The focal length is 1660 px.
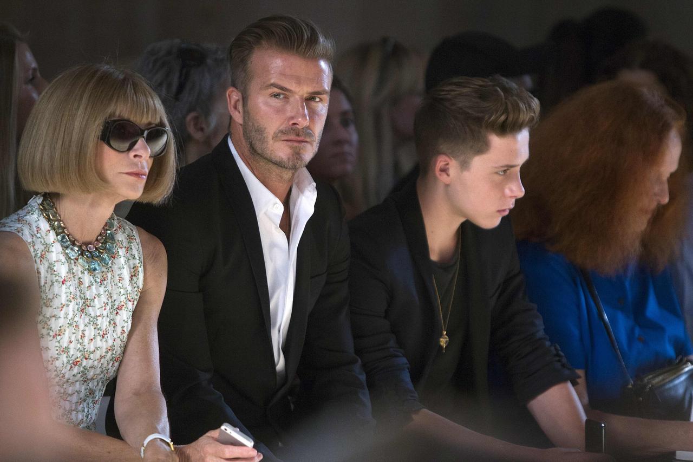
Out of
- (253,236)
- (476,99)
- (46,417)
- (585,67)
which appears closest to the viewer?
(46,417)

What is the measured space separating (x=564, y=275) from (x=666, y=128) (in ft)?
1.82

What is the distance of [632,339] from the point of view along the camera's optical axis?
4.98 metres

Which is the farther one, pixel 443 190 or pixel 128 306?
pixel 443 190

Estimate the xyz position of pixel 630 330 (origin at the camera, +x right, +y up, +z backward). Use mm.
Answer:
(858, -301, -5004)

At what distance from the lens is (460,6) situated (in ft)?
25.6

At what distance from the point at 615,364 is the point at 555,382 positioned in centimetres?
30

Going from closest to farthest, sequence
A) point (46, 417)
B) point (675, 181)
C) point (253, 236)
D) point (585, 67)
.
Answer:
point (46, 417) → point (253, 236) → point (675, 181) → point (585, 67)

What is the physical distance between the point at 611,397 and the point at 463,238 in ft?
2.09

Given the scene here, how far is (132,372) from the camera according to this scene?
3.48 metres

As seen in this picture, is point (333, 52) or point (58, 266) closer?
point (58, 266)

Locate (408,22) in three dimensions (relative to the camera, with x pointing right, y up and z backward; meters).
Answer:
(0.28, 0.94, -7.44)

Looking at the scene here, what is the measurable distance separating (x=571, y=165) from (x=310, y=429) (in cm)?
140

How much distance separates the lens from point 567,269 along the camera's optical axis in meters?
4.94

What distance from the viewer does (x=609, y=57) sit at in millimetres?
7066

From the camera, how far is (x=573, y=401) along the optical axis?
4.59 meters

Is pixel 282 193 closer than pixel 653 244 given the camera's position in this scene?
Yes

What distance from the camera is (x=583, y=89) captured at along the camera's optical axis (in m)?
5.30

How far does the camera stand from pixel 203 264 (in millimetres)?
3812

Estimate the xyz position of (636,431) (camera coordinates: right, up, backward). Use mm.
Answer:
(808, -558, -4617)

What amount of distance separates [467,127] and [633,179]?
26.1 inches

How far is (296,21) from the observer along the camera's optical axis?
4.10 m

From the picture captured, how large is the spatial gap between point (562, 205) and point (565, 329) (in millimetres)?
399
